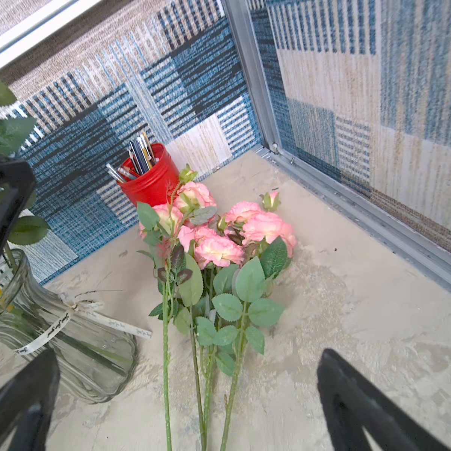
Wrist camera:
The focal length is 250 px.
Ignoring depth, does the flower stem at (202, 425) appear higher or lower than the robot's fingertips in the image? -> lower
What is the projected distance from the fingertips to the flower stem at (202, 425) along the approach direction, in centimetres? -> approx. 9.3 centimetres
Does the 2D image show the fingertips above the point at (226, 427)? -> yes
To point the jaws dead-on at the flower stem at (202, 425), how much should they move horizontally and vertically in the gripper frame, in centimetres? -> 0.4 centimetres right; 22.0 centimetres down
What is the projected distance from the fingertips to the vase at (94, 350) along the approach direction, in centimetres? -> approx. 16.3 centimetres
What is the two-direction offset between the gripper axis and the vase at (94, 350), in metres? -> 0.136 metres left; 0.198 metres down
